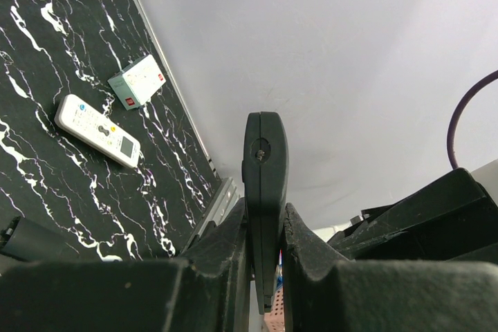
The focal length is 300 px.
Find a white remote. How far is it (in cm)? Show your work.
Location: (79, 119)
Endpoints: (60, 105), (138, 158)
Size in the image = √((138 - 60)² + (158 - 105)²) = 94 px
Physical size ≈ 13.0 cm
Distance = focal length · physical size / size in the image = 300 · 13.0 / 94 = 41.5 cm
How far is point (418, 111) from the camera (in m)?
0.69
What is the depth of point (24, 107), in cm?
33.8
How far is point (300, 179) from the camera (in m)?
0.82
